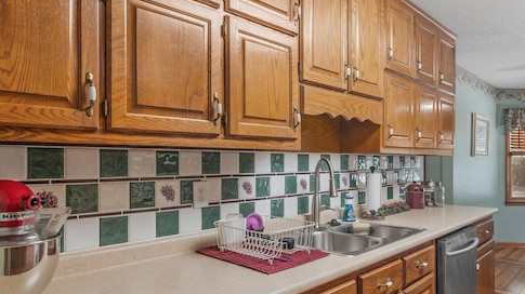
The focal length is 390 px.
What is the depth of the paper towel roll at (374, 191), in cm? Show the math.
Opposite edges: (375, 170), (374, 211)
Actual size ≈ 27.5 cm
Size in the image = sqrt((375 - 374)^2 + (211 - 170)^2) = 41 px
Depth = focal length * actual size / size in the image = 390 * 27.5 / 41 = 261.6 cm
